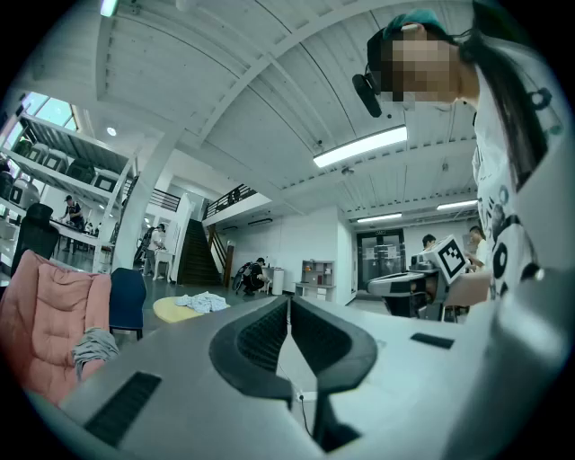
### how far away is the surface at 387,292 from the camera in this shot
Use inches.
7.6 inches.

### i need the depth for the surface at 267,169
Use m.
2.567 meters.

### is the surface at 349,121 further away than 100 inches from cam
No.

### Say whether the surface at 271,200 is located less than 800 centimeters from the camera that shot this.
Yes.

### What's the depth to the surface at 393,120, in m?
1.215 meters.

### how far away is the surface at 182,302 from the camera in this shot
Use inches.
30.5 inches.

